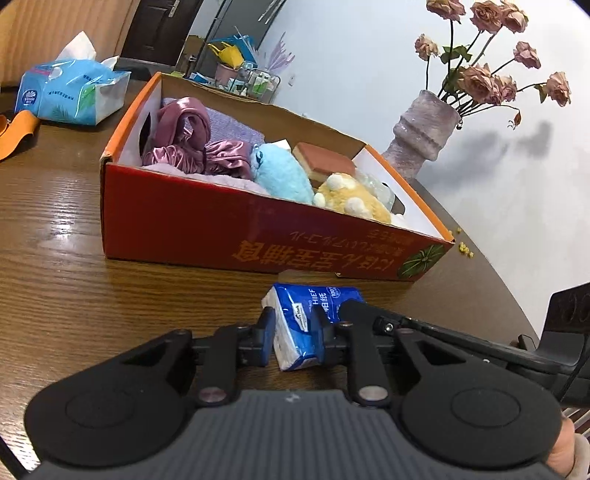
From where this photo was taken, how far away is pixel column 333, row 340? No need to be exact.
About 10 cm.
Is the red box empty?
No, the red box has several soft items in it.
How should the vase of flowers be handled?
Hold it gently by the vase body and keep it upright so the flowers aren't knocked or damaged.
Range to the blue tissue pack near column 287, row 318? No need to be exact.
Its depth is about 15 cm.
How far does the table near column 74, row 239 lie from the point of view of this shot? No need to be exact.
Its depth is about 14 cm.
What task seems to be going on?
The gripper seems to be picking up a small blue and white packet from the table, perhaps to put it in the box.
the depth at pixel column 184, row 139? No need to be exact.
The camera is 20 cm from pixel column 184, row 139.
